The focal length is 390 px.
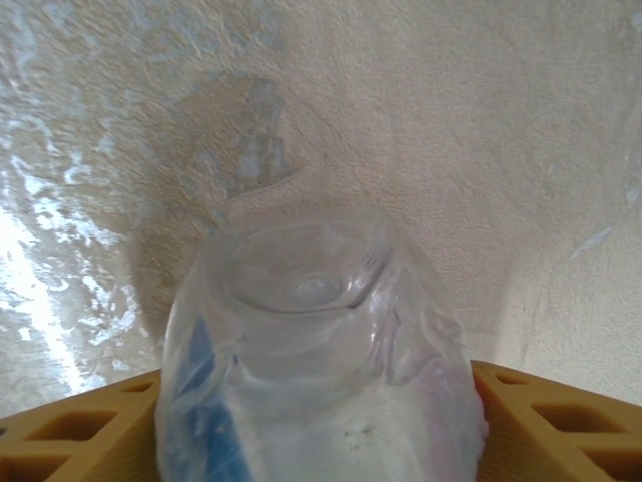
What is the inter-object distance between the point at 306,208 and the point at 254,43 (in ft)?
0.119

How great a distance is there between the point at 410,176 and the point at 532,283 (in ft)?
0.186

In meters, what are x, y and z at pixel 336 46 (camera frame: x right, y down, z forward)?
(0.004, -0.038, 0.078)

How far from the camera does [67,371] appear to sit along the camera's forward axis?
3.90 inches

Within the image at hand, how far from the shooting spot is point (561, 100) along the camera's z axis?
9.3 cm

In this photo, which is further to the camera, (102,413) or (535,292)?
(535,292)

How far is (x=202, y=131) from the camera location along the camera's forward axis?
0.263 feet

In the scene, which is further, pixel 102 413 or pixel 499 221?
pixel 499 221

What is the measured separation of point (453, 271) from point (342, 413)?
6.1 centimetres

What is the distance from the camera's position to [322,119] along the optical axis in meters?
0.084

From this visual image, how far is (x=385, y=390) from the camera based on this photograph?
6.5 cm

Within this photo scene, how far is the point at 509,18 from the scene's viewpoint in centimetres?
8.2

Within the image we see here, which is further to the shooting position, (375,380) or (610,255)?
(610,255)

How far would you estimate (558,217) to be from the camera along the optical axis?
0.108 m

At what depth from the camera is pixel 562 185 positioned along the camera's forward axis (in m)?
0.104

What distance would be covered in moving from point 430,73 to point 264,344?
0.066 metres

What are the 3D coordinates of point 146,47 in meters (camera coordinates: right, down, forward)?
(-0.031, -0.035, 0.072)

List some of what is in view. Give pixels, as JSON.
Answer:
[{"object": "clear bottle", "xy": [311, 372]}]
